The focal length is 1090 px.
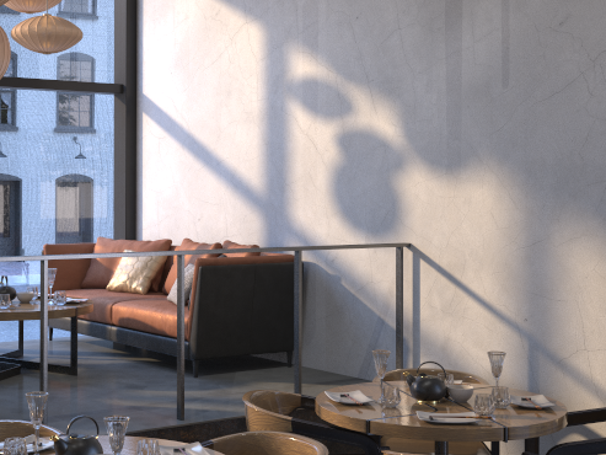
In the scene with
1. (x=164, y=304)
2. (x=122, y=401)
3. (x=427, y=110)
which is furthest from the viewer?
(x=164, y=304)

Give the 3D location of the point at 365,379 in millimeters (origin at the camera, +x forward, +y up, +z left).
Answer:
(6821, -930, -378)

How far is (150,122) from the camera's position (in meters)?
8.72

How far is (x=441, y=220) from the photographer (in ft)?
20.7

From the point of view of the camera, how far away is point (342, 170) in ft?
22.8

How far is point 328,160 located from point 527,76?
5.36ft

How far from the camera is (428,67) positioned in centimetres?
635

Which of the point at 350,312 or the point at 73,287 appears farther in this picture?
the point at 73,287

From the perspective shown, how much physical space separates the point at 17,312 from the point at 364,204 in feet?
7.27

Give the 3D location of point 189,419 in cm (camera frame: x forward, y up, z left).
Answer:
(553, -97, 57)

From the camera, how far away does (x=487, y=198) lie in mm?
6042

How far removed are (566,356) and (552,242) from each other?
22.5 inches

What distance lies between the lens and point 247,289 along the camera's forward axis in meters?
6.89

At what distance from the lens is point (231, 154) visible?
7863mm

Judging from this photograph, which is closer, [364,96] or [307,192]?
[364,96]

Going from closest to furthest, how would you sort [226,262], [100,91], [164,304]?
[226,262], [164,304], [100,91]

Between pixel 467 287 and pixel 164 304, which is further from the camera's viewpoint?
pixel 164 304

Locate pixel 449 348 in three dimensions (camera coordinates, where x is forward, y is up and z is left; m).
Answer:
(6.29, -0.68, -0.82)

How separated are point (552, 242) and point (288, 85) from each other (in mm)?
2362

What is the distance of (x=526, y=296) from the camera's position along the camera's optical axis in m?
5.86

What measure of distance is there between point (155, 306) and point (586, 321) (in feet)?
9.35

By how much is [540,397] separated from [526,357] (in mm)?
807

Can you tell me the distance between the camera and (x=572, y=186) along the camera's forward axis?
221 inches
